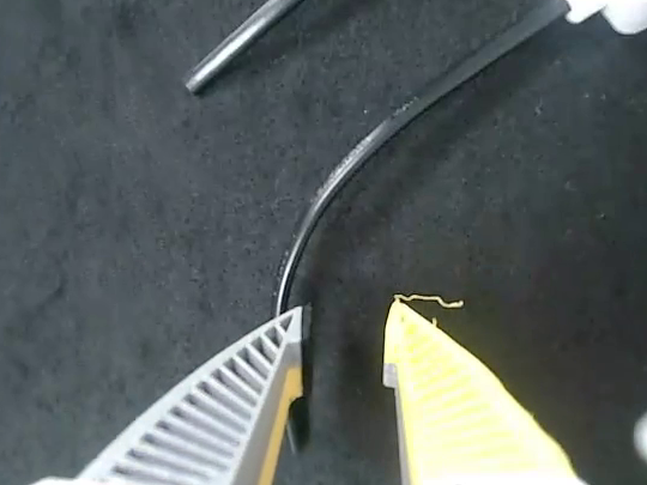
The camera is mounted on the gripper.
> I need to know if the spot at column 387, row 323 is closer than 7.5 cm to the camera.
No.
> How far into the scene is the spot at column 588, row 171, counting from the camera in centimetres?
12.2 cm.
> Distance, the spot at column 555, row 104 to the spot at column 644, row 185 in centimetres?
2.7 cm.
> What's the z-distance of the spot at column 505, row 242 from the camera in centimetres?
12.5 cm.
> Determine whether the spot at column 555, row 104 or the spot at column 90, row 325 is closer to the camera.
The spot at column 555, row 104.
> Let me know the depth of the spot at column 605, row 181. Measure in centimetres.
12.1 cm.
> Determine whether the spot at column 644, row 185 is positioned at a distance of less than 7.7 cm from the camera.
No.
